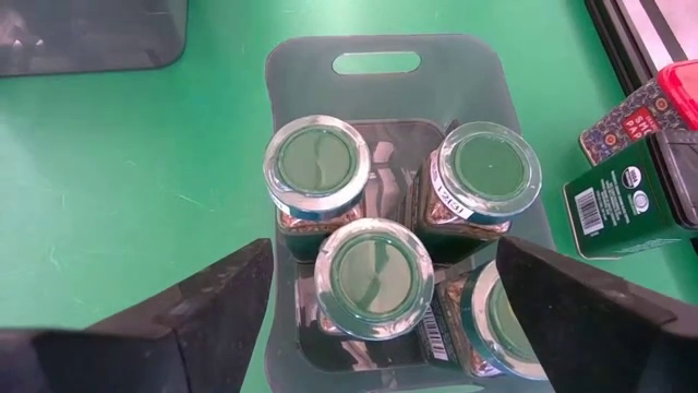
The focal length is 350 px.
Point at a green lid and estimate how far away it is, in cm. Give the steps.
Pixel: (316, 153)
Edge pixels: (278, 160), (354, 160)
Span in the image = 354 − 278 = 76 px
Actual span ≈ 3.2 cm
Depth = focal length × actual span / span in the image = 350 × 3.2 / 76 = 14.7 cm
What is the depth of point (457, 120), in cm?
26.0
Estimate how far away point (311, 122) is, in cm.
15.3
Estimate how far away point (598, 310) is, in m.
0.065
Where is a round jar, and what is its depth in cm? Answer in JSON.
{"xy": [495, 334], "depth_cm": 12.5}
